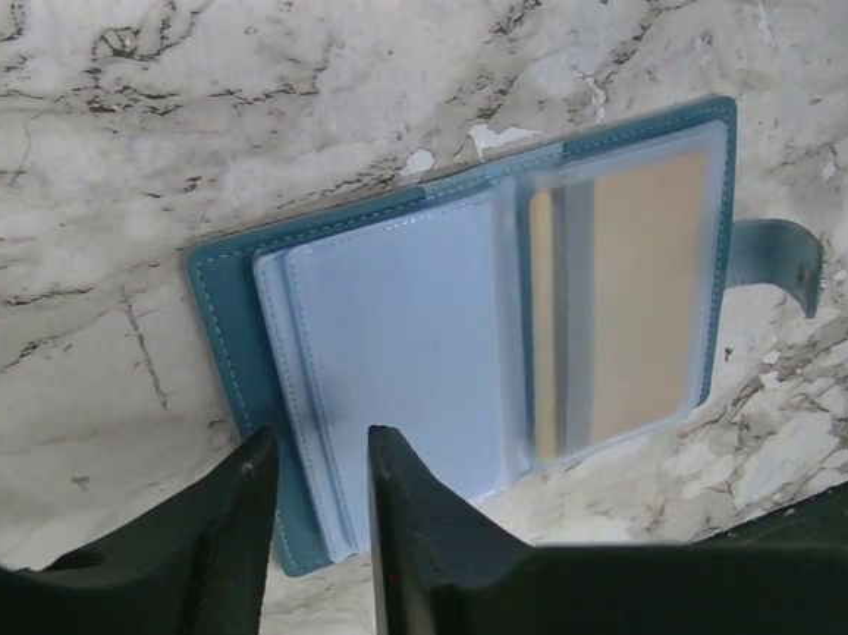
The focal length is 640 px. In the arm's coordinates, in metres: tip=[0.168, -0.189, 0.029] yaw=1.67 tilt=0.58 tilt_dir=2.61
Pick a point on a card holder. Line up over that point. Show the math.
Card holder: pixel (386, 314)
Spot straight below the gripper: (304, 412)
Offset right in the image ≈ 0.022 m
Offset up in the image ≈ 0.025 m
Image right, in the arm's axes = (cos(yaw), sin(yaw)) = (cos(1.67), sin(1.67)) = (-0.099, 0.995)
Image up, in the arm's axes = (-sin(yaw), cos(yaw)) = (-0.995, -0.099)
Move = offset right × image right + offset up × image up = 0.022 × (-0.099, 0.995) + 0.025 × (-0.995, -0.099) = (-0.027, 0.019) m
New position = tip + move = (0.168, -0.189) + (-0.027, 0.019) = (0.141, -0.170) m
Length of the move = √((-0.027)² + 0.019²) = 0.033 m
Already lined up (within 0.02 m)? 0.033 ≥ 0.02, so no
